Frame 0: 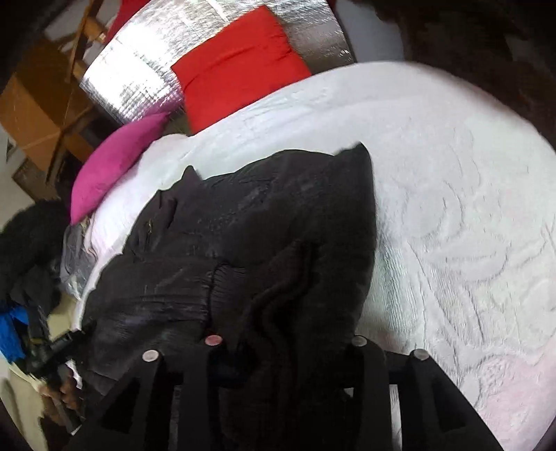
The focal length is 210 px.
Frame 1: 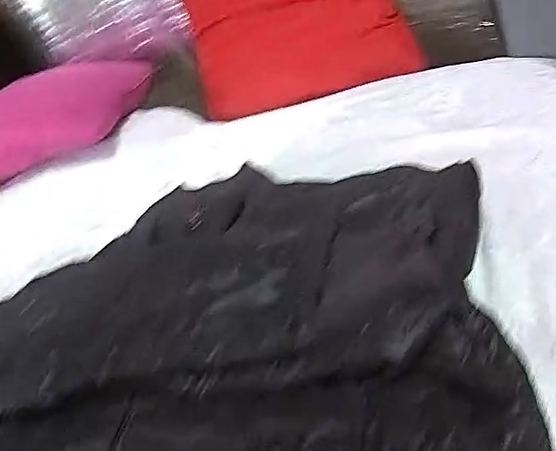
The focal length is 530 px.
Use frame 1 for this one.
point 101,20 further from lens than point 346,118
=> yes
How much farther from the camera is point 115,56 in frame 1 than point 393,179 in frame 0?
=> 100.4 cm
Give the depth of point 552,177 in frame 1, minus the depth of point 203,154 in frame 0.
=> 8.2 cm
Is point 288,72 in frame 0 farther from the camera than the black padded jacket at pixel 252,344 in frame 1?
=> yes
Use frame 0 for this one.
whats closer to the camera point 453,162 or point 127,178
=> point 453,162
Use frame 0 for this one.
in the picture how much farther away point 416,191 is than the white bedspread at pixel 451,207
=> 2.0 cm
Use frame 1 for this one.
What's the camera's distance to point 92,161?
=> 79.2 cm
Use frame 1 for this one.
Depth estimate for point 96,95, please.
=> 85.1 cm
